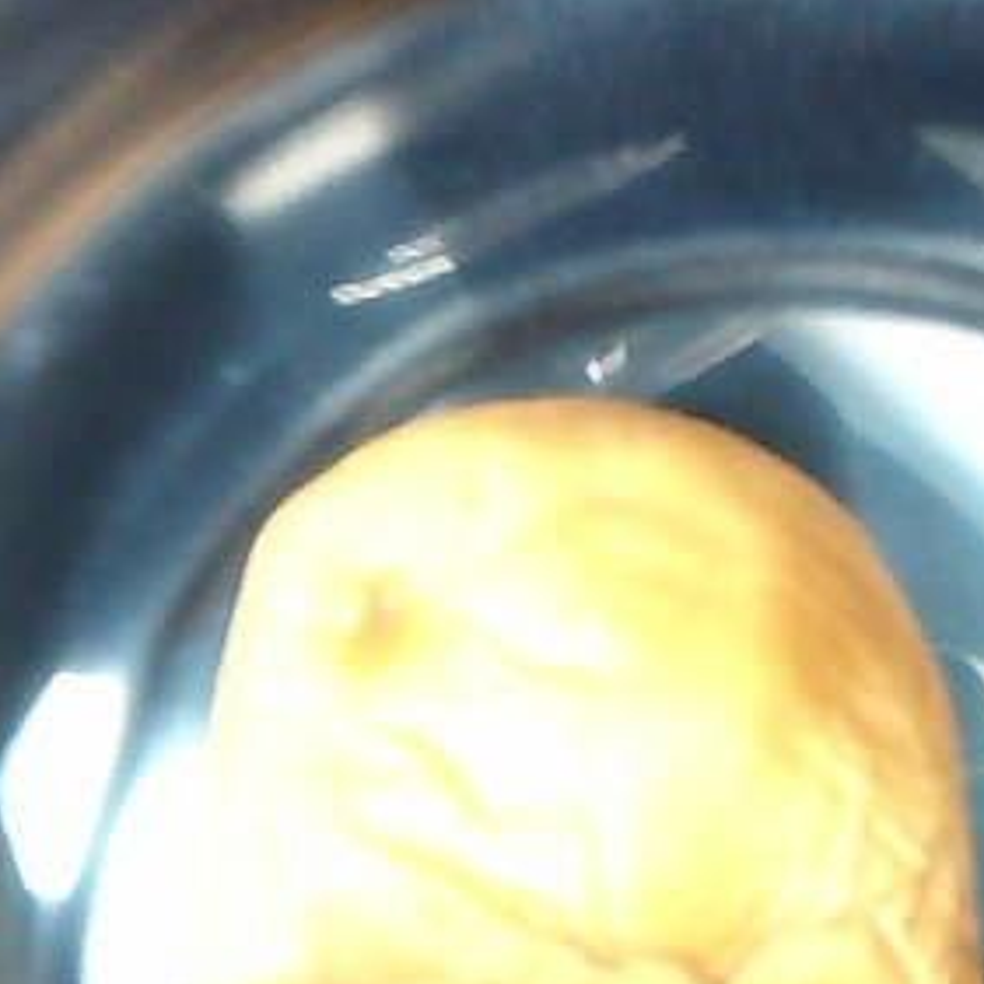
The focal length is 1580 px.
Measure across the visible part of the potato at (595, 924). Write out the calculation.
Physical size: about 4.9 cm
Opposite edges: (197, 924), (978, 924)
Size in the image = 978 - 197 = 781 px
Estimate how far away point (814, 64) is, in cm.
13.6
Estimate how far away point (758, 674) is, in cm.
9.8
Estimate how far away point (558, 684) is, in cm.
9.6
